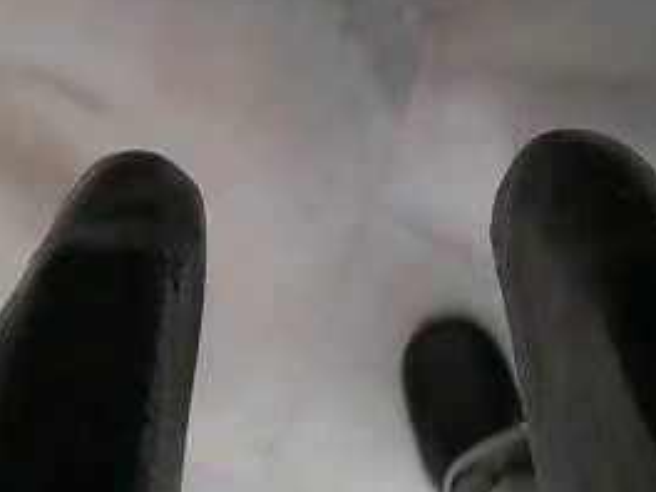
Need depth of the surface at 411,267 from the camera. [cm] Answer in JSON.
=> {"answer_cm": 66.1}
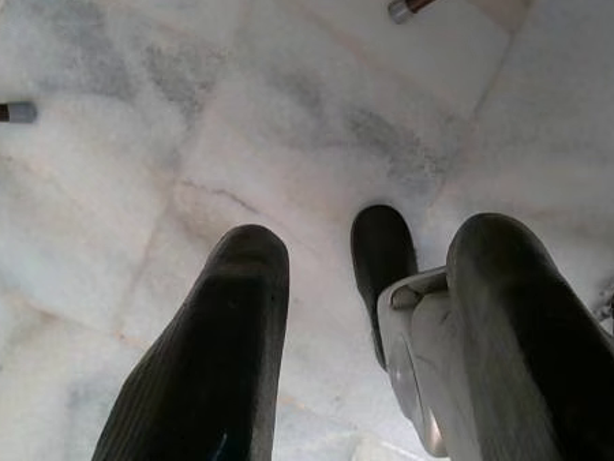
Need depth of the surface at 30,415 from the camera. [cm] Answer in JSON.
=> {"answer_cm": 69.5}
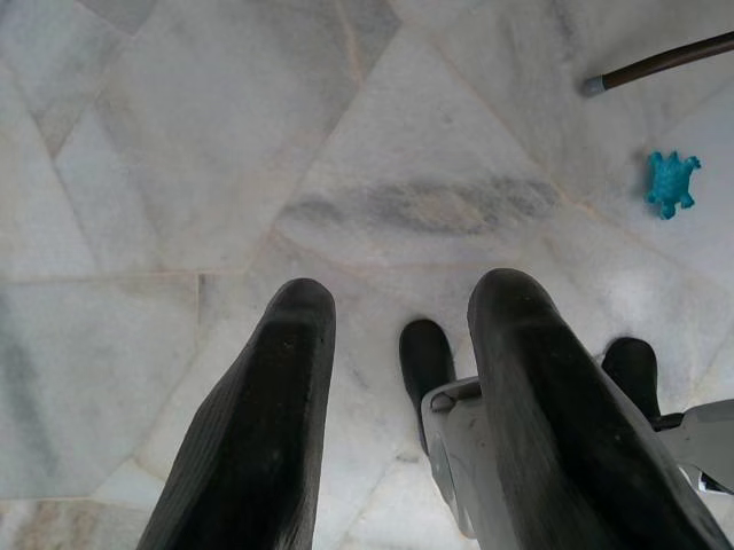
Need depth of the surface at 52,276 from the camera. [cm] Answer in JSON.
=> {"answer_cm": 68.3}
